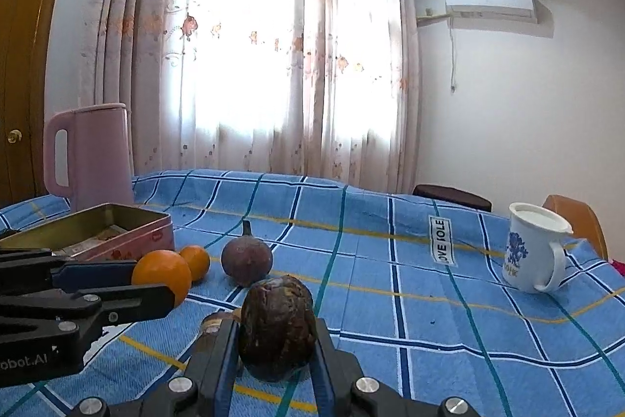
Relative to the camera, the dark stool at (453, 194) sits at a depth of 185.7 centimeters.
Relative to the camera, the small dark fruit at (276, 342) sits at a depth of 9.7 centimeters.
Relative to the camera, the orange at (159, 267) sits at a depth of 16.1 centimeters.
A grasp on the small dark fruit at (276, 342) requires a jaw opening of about 2.7 centimeters.
